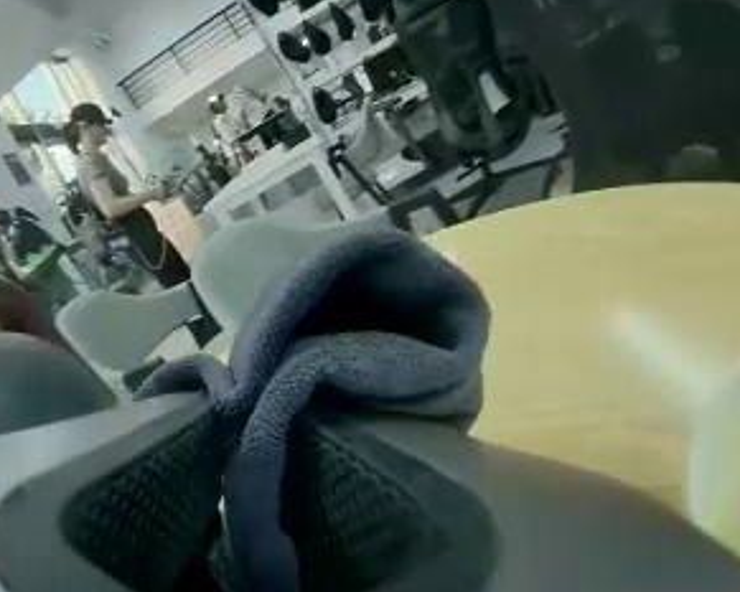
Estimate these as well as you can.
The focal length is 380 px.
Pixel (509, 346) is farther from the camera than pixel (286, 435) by 15.1cm.
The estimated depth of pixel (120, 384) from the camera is 74.3cm.
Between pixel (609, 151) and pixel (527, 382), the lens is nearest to pixel (527, 382).
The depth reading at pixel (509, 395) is 21.6cm.
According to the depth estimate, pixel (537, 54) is 63.1cm from the camera.
